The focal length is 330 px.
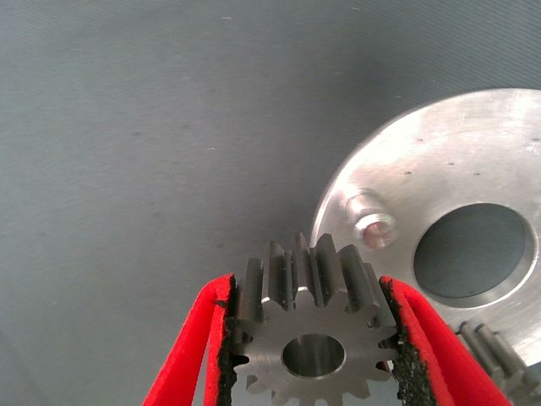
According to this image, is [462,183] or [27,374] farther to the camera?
[27,374]

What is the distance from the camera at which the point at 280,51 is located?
0.431 feet

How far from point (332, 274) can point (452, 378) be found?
0.03 meters

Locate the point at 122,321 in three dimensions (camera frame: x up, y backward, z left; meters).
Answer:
(-0.062, -0.177, 0.083)

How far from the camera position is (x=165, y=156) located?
0.15 meters

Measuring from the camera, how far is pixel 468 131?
0.13m

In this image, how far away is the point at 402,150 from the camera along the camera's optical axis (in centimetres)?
13.6

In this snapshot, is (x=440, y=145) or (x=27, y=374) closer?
(x=440, y=145)

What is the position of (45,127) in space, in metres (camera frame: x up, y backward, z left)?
(0.035, -0.144, 0.102)

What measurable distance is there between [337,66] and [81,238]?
14.4cm

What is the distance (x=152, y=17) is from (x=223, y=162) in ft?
0.21

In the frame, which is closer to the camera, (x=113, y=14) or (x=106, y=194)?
(x=113, y=14)

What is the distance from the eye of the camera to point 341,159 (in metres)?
0.14

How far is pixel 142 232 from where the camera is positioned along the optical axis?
0.16 meters

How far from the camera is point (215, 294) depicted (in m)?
0.08

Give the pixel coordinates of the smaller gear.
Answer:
(311,334)

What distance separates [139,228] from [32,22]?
9.4 centimetres

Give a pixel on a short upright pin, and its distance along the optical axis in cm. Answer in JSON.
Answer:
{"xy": [374, 226], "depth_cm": 14.0}

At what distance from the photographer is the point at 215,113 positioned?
14.0 centimetres
